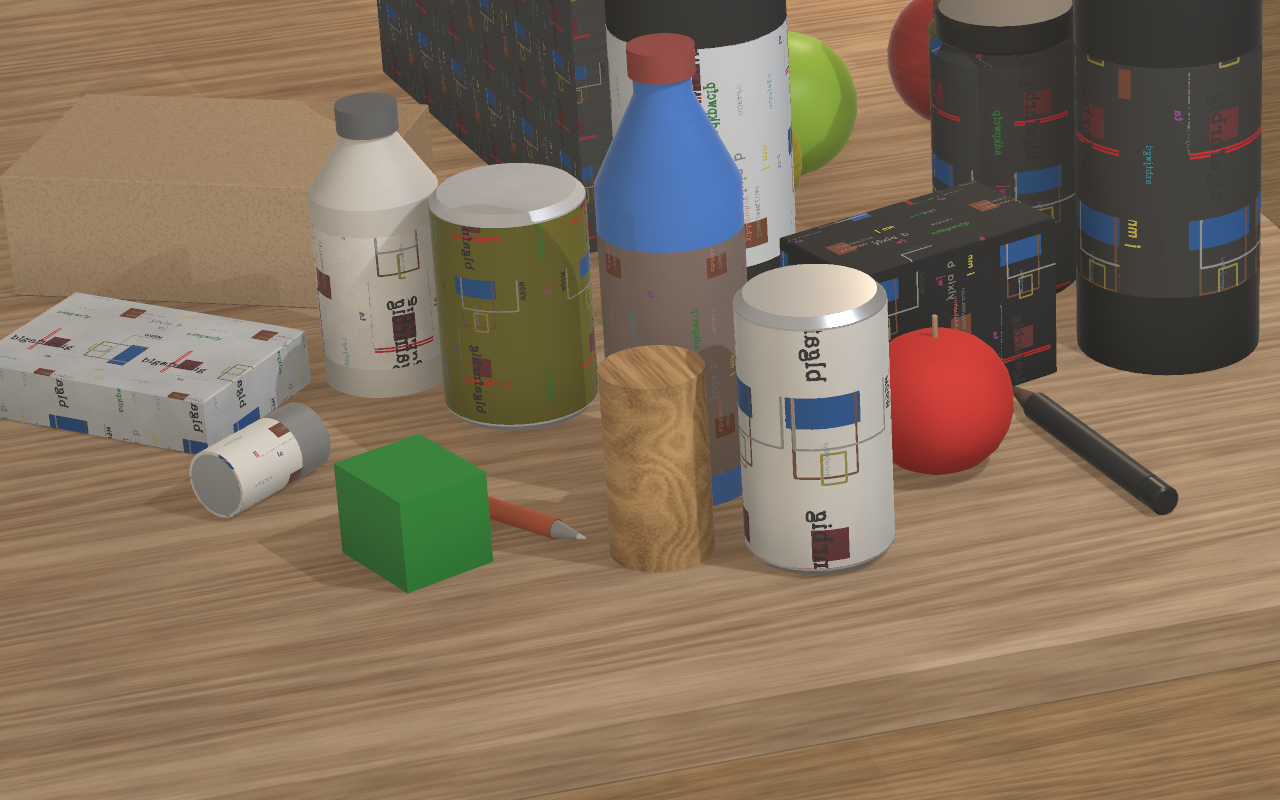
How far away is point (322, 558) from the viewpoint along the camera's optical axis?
68.16 inches

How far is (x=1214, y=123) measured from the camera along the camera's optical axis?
180.8 centimetres

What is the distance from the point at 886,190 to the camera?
82.49 inches

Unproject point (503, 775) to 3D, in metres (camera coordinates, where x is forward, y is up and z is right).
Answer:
(1.579, -0.152, -0.055)

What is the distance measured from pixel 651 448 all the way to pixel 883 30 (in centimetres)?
71.3

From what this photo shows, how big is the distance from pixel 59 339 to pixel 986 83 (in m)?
0.468

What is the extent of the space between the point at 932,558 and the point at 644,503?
12.8cm

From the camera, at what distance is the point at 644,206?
169.6 centimetres

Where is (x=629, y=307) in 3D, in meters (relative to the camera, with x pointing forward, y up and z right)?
(1.721, 0.041, -0.005)

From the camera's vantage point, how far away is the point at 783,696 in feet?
5.245

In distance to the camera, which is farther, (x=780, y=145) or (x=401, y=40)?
(x=401, y=40)

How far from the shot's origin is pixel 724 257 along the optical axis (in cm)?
171.4

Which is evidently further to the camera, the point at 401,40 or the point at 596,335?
the point at 401,40

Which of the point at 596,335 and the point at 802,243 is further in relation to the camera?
the point at 596,335

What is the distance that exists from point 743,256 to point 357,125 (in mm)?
224

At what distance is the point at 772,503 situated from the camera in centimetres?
167.8

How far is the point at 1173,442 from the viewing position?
1.790 metres
